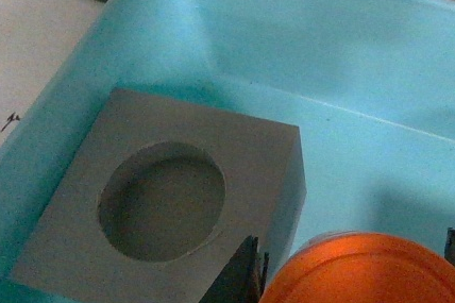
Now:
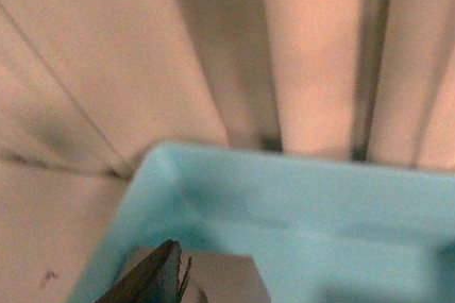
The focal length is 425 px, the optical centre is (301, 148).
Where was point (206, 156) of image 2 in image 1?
out of view
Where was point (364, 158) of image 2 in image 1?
out of view
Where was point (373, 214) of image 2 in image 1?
out of view
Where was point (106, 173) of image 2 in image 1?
out of view
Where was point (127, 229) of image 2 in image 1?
[108, 59]
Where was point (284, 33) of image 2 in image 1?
out of view
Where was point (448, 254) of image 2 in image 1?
out of view
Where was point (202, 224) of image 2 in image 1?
[221, 81]
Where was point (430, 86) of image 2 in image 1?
out of view
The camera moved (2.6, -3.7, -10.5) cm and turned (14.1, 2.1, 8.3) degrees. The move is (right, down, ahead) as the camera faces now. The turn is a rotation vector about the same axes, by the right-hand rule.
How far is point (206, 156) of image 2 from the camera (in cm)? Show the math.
Match in image 1: out of view, so can't triangulate
Depth ≈ 32.2 cm
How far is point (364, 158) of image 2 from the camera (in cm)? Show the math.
Match in image 1: out of view, so can't triangulate
Depth ≈ 32.6 cm
